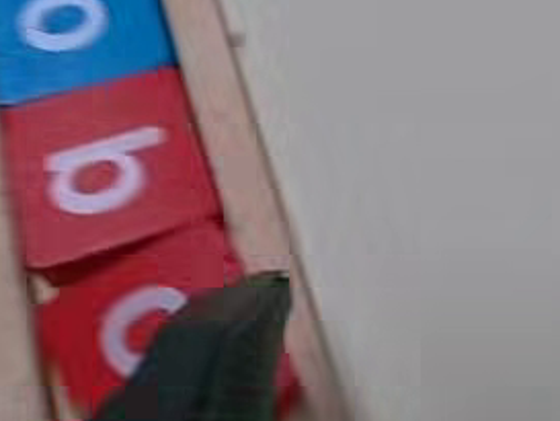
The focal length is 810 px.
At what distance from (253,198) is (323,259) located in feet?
0.052

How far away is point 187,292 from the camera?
0.129m

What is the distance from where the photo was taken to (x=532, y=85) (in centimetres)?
14.9

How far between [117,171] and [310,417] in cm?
5.1

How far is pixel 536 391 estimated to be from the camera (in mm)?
124

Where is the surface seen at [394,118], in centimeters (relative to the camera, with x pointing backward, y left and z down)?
(-15.0, -2.2, -1.7)

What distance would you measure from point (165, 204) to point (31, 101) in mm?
32

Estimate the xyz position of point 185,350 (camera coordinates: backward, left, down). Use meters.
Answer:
(-0.077, 0.008, 0.013)

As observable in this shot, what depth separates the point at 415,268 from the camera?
13.6cm

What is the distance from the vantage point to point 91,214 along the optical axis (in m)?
0.136

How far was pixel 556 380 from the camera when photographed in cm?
12.5

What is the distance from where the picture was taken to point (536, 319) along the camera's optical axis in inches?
5.11

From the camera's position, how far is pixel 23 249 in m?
0.138

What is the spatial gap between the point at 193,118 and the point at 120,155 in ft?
0.048

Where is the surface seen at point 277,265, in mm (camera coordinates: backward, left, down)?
(-132, 0, 9)

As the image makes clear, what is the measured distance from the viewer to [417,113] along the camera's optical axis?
15.0 cm

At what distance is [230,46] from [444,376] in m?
0.074

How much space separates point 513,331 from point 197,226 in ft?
0.178
